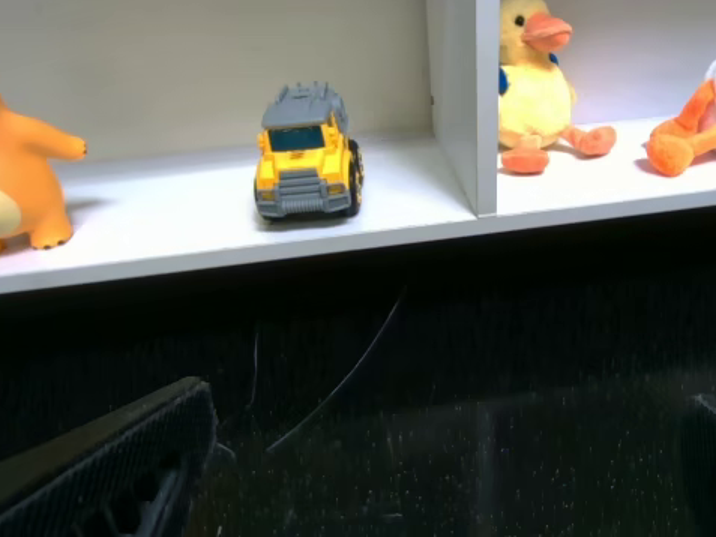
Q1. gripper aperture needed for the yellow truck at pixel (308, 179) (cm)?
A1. 6.5 cm

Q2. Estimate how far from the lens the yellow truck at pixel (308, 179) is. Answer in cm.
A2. 29.0 cm

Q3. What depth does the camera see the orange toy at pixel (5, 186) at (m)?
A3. 0.273 m

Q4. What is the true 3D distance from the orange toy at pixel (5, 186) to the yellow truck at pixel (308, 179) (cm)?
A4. 16.9 cm

